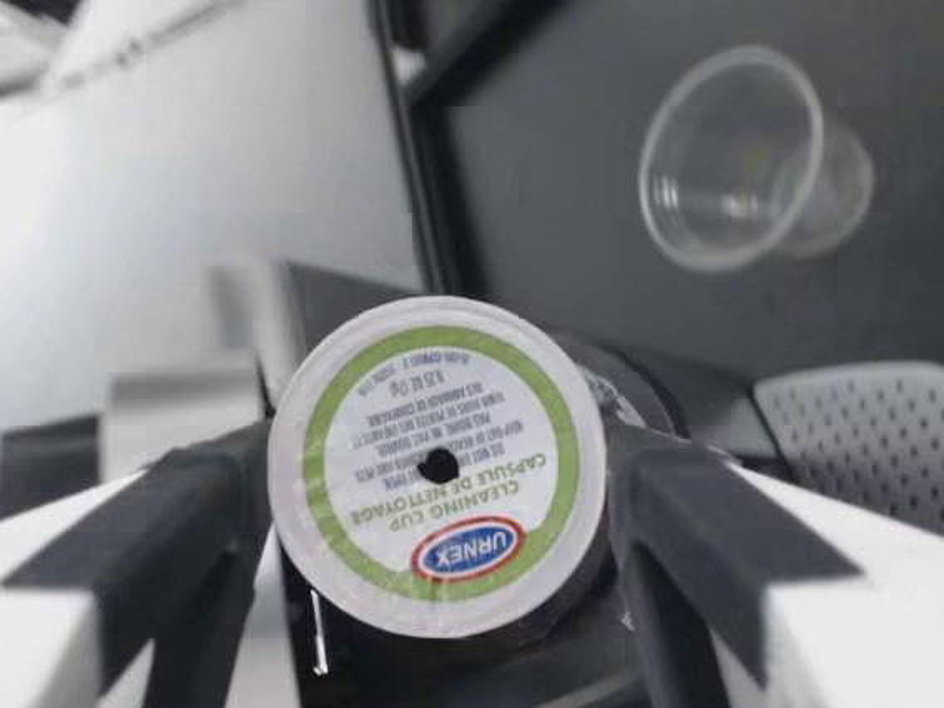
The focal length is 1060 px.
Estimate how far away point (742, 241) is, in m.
0.489
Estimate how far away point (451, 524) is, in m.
0.123
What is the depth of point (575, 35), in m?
0.625
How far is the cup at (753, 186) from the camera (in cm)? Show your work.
True size ≈ 10.0 cm
Opposite edges: (673, 89), (809, 255)
Size in pixels = √((809 − 673)² + (255 − 89)²) = 215 px
Depth = focal length × true size / size in pixels = 1060 × 10.0 / 215 = 49.3 cm
